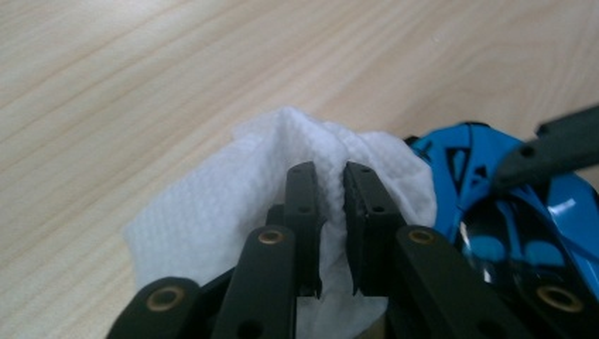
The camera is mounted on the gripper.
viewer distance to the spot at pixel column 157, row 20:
13 cm.
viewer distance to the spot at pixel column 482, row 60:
15 cm.
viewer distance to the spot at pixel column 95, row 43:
12 cm.
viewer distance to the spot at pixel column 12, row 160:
11 cm.
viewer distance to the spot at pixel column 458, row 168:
10 cm.
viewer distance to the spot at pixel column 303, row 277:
7 cm.
